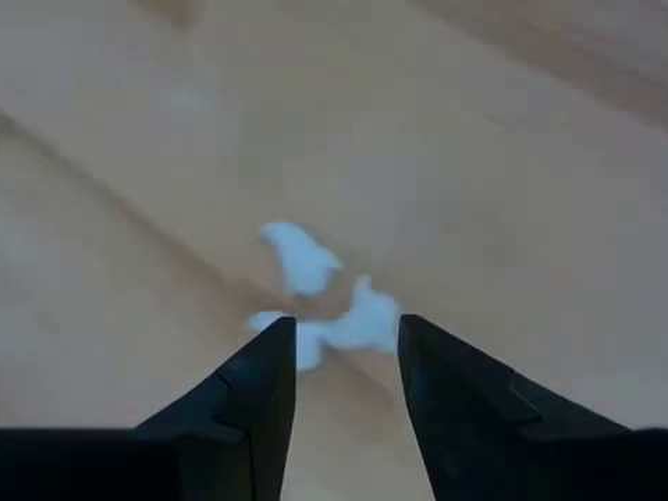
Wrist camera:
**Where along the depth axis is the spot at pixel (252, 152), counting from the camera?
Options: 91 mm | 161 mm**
161 mm

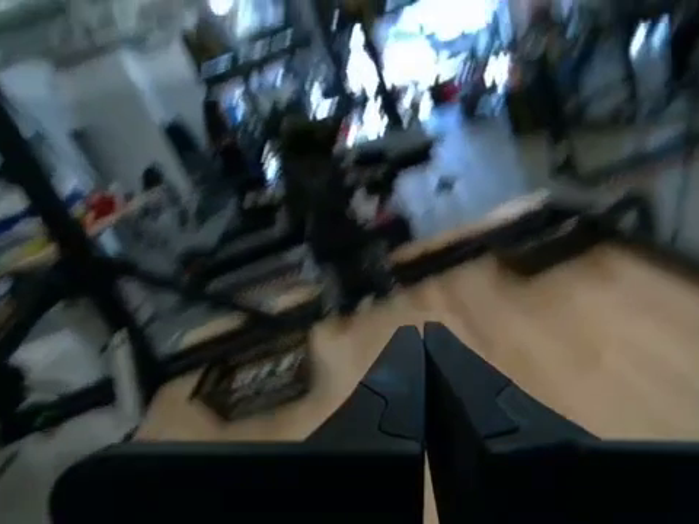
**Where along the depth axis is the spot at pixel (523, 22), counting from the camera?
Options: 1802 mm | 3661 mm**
3661 mm

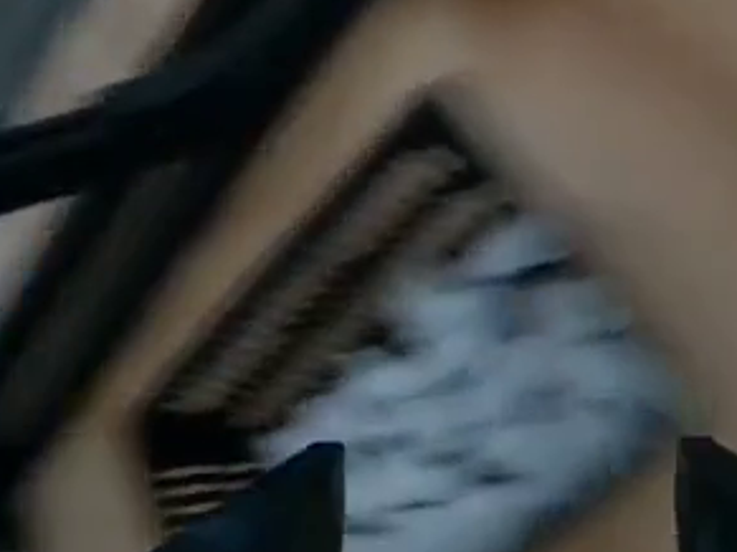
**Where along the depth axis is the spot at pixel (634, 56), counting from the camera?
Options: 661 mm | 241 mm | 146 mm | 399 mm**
241 mm

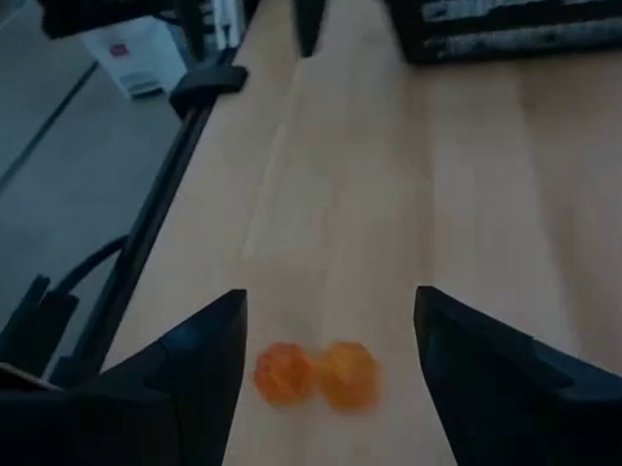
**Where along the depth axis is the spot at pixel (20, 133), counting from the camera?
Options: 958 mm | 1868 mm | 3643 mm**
1868 mm

